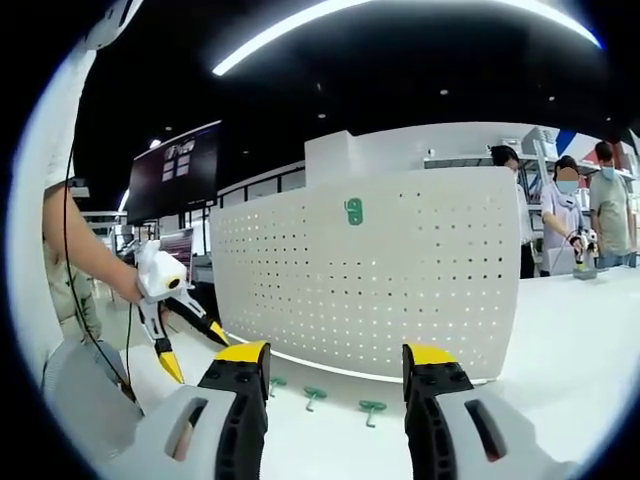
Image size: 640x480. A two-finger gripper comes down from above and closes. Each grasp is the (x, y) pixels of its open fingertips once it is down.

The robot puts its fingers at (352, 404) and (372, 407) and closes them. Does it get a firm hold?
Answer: No

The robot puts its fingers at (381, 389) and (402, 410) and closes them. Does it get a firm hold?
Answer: No

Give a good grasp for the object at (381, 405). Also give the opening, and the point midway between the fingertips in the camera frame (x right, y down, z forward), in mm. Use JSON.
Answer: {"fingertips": [[362, 396], [384, 420]], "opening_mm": 69, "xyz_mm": [65, 259, 260]}

